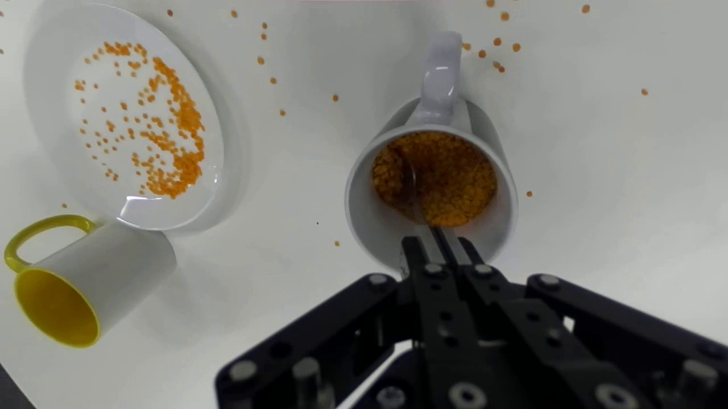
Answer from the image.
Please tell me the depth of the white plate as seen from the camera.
34.2 centimetres

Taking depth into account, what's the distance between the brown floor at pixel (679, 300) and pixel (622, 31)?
not visible

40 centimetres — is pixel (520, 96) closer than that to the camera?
yes

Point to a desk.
(273, 187)

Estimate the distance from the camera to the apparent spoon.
27.2 centimetres

